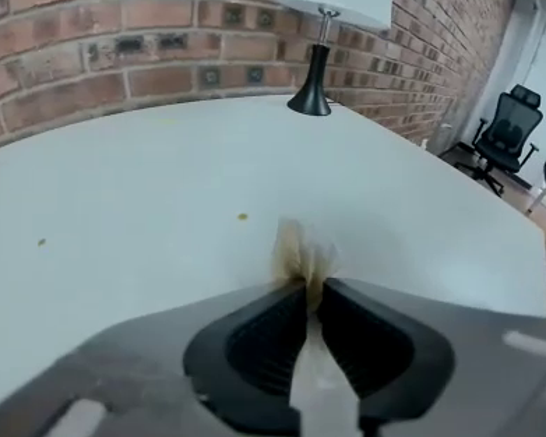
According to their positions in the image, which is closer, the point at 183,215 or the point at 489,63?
the point at 183,215

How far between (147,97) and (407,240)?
454 millimetres

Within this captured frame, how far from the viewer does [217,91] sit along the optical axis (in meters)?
0.38

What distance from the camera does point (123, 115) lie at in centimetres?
30.7

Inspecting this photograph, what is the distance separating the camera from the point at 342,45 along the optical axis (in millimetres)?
421

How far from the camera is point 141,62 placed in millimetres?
273

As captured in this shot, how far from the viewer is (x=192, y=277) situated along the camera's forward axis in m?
0.15

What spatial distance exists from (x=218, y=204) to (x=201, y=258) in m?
0.06

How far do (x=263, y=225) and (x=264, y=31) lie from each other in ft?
1.32

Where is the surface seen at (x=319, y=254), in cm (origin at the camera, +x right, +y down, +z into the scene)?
(2.5, 2.1, 11.8)

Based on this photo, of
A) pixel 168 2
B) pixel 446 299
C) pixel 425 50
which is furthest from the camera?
pixel 425 50

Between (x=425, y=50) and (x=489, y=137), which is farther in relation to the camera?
(x=489, y=137)

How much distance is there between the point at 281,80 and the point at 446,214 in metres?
0.44

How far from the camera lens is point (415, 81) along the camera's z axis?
0.69 meters

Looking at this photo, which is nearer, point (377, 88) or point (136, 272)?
point (136, 272)

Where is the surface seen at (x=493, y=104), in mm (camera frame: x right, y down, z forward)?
(2862, -1360, 1581)

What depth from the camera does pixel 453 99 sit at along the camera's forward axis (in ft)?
3.63

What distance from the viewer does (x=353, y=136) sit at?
328 millimetres

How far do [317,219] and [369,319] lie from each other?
123 millimetres

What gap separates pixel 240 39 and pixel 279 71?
0.12m

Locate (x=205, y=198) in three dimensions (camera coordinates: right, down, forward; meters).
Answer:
(-0.064, -0.017, 0.200)

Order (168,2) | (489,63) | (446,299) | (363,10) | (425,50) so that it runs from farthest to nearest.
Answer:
(489,63)
(425,50)
(168,2)
(363,10)
(446,299)

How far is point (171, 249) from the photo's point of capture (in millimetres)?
161
